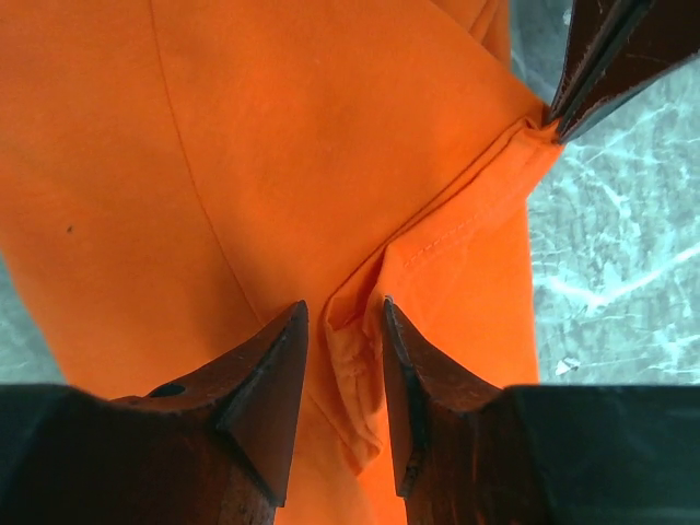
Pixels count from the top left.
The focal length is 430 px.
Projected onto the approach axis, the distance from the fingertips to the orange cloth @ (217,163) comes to 3.9 centimeters.
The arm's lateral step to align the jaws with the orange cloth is 4.4 centimeters left.
